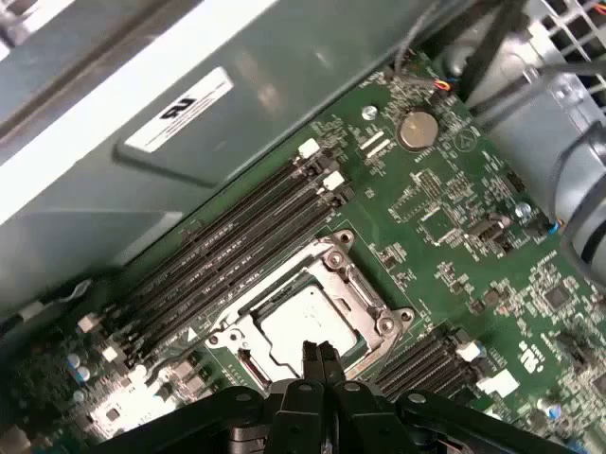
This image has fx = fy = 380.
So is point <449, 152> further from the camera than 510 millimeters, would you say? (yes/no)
no
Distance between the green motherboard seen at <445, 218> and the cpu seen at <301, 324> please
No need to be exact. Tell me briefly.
I'd say 100 millimeters.
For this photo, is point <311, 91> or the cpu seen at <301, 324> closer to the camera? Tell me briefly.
It's point <311, 91>.
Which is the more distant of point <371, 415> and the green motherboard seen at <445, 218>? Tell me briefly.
Probably the green motherboard seen at <445, 218>.
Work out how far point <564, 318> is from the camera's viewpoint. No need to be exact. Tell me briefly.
214 millimeters from the camera.
